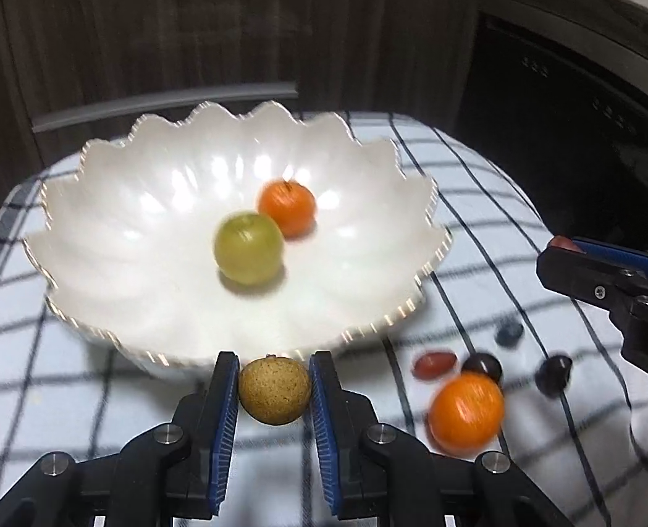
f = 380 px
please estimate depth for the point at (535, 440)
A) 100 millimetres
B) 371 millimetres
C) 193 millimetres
C)
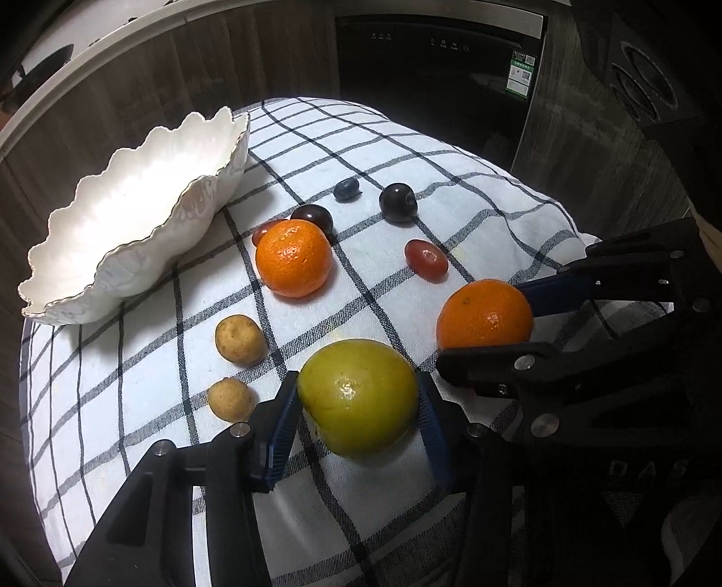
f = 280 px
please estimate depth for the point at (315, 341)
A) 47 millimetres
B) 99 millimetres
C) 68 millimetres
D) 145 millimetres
D)
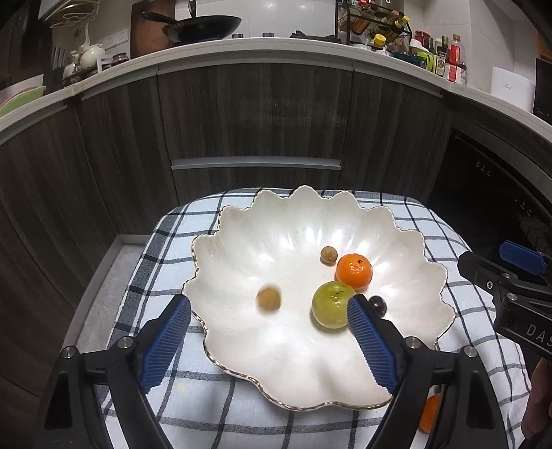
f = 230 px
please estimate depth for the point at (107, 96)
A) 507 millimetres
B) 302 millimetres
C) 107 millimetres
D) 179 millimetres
A)
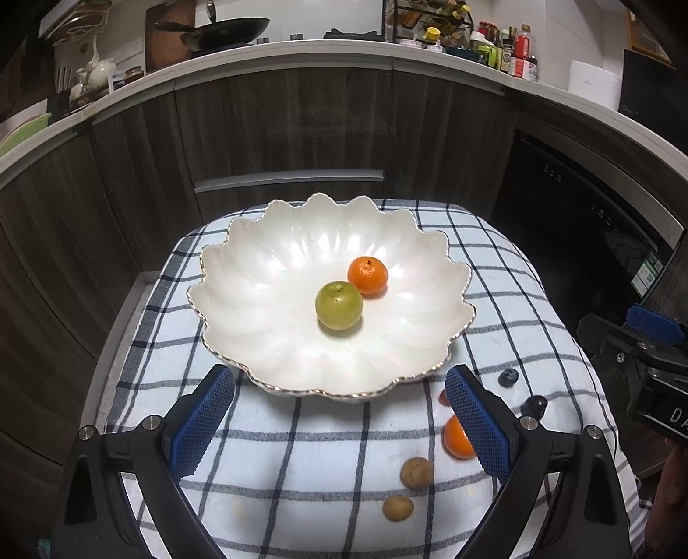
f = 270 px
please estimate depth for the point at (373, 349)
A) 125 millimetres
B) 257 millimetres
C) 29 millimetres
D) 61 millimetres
B)
